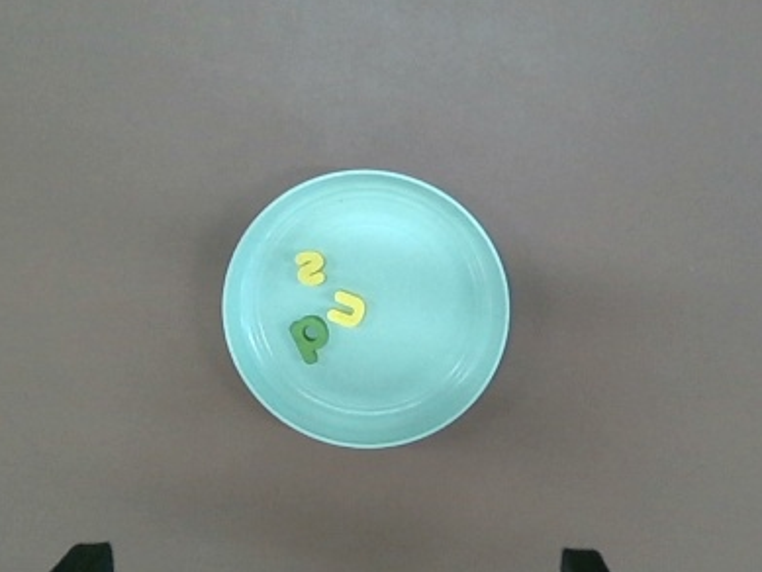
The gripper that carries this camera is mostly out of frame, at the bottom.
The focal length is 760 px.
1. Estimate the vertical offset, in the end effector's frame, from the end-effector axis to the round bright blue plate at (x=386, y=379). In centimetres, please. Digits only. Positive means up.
-4.7
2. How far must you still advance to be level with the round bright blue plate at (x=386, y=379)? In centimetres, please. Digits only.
38.4
